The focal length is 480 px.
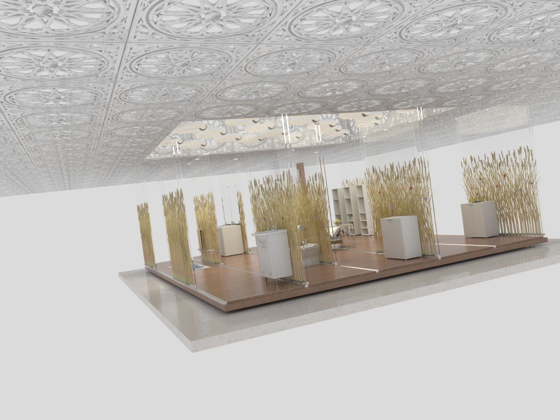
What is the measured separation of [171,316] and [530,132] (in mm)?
7197

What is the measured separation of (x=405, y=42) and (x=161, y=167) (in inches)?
223

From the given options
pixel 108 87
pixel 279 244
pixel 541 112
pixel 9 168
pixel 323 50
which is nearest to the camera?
pixel 323 50

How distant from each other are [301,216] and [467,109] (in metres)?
4.61

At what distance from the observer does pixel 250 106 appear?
755 centimetres

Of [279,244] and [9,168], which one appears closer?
[279,244]

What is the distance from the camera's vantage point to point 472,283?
7092 mm

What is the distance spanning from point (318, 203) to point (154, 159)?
18.0 feet

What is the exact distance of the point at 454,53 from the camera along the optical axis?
5985 millimetres

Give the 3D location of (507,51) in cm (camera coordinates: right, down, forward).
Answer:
(292, -203, 622)

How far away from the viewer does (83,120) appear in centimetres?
701

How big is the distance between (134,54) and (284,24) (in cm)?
143

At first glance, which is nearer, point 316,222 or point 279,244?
point 279,244

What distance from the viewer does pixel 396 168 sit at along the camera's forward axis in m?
8.79

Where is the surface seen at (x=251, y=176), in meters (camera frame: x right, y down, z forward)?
(-0.49, -0.58, 8.51)

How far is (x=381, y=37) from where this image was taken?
497 centimetres

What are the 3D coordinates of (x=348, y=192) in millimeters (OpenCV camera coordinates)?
(2073, -525, 14768)

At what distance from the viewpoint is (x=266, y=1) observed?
148 inches

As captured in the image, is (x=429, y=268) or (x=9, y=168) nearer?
(x=429, y=268)

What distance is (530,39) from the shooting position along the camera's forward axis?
5785 millimetres

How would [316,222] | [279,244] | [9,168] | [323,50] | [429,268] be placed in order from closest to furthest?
1. [323,50]
2. [279,244]
3. [429,268]
4. [316,222]
5. [9,168]

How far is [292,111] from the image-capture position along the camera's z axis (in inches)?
332

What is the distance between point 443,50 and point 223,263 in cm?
728
